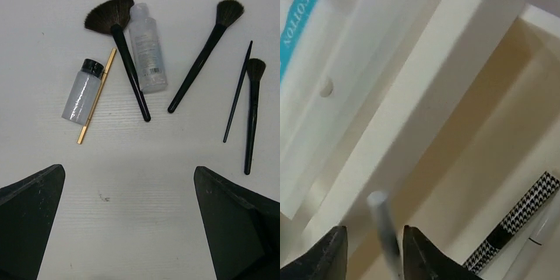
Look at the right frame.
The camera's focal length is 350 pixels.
[request] How far do the fingertips need to slide left or right to match up with the drawer seen at (552, 91)?
[reply] Right 89 mm.
[request] The drawer seen at (552, 91): how far in front of the fingers, along the direction the hand points?
[reply] 67 mm.
[request] how far is the hand from the white stick seen at (381, 209) at the finger tips
[reply] 13 mm.
